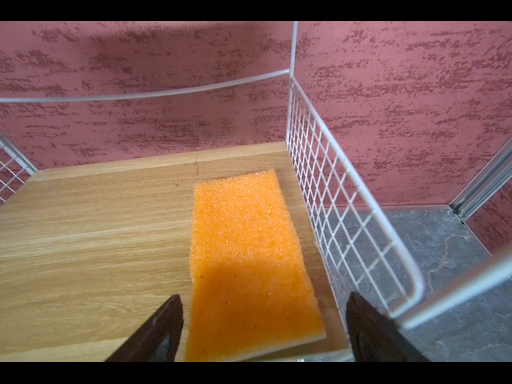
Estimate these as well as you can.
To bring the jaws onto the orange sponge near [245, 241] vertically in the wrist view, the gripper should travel 0.004 m up.
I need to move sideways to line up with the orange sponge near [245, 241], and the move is 0.009 m left.
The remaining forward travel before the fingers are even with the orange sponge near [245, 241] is 0.040 m.
